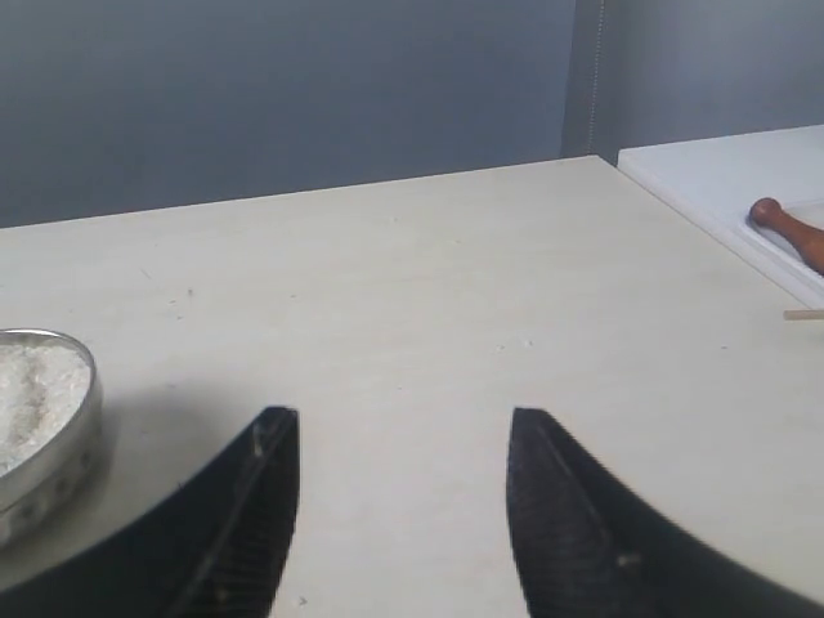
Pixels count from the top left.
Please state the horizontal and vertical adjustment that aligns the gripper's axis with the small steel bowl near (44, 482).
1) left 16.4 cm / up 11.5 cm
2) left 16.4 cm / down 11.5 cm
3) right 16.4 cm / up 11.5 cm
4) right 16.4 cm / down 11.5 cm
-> 2
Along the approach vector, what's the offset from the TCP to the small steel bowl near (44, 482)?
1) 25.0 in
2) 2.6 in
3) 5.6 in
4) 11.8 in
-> 3
